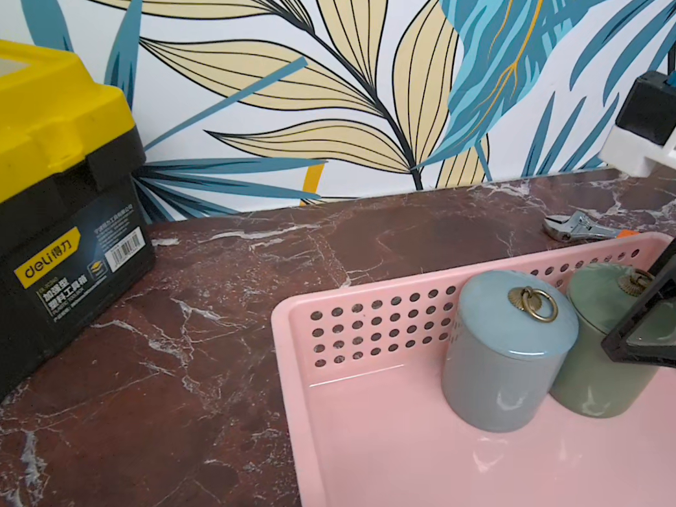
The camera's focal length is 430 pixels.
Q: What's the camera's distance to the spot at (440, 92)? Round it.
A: 22in
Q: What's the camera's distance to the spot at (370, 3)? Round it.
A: 19in
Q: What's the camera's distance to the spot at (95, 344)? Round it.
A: 15in
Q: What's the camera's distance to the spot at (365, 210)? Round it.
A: 21in
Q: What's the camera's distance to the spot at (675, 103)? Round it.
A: 9in
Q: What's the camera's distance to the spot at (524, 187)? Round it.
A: 23in
